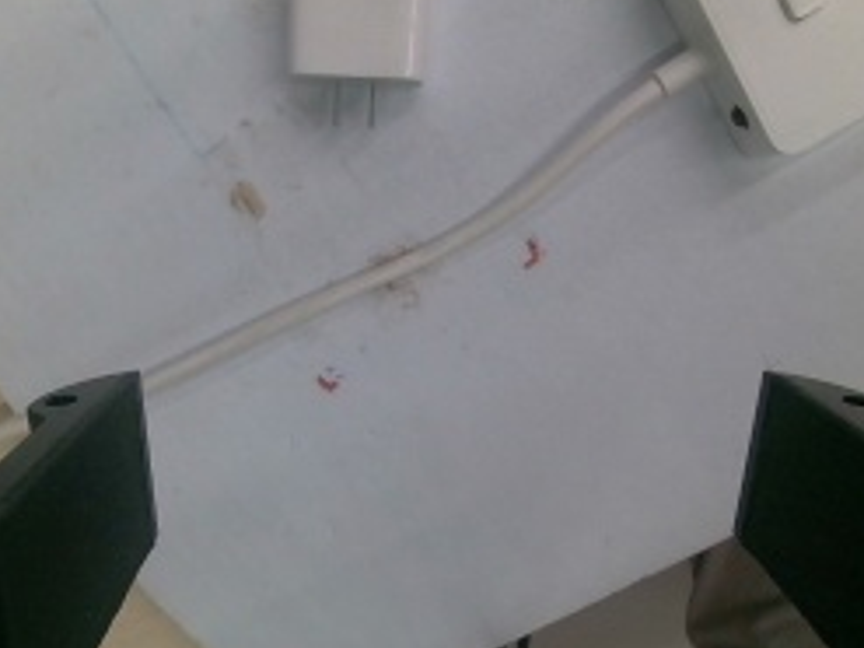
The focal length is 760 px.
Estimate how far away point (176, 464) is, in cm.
33.3
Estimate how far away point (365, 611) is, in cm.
34.5
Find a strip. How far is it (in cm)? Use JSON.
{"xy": [841, 54], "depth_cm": 23.6}
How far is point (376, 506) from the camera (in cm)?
32.9
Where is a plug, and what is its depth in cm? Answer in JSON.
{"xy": [355, 29], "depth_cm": 25.7}
